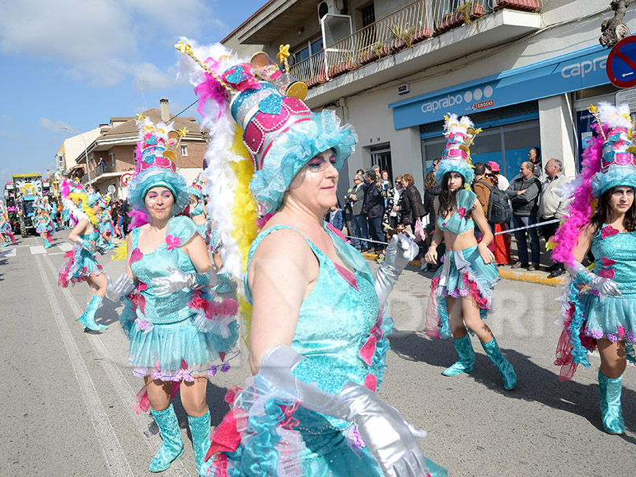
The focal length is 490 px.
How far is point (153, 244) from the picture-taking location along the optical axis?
3.51 m

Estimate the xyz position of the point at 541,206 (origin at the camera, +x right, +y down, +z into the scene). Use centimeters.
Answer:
(376, -54, 835)

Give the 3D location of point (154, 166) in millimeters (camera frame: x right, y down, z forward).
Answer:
(-1249, -550, 3699)

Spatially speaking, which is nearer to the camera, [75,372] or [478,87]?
[75,372]

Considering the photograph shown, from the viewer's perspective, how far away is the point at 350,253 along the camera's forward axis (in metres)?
2.04

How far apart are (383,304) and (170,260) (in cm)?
182

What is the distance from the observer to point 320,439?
1705 millimetres

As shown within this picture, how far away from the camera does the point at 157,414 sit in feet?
11.1

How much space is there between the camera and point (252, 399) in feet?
5.05

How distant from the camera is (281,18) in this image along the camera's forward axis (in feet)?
60.0

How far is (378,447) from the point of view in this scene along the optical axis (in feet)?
4.19

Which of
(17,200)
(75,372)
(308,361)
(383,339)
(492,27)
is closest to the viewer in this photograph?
(308,361)

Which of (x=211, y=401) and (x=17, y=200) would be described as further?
(x=17, y=200)

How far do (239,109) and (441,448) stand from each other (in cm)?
274

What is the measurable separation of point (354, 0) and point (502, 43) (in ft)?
21.6

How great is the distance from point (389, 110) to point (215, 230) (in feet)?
45.8

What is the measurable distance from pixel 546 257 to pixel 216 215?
28.5 feet

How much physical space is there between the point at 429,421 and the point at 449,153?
2.57m

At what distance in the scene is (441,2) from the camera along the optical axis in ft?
42.5

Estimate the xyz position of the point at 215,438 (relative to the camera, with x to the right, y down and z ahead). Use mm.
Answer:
(-373, 729, 1772)

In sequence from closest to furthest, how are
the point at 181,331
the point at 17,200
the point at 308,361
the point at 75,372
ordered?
the point at 308,361, the point at 181,331, the point at 75,372, the point at 17,200

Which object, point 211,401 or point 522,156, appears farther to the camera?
point 522,156

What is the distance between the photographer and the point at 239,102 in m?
1.98
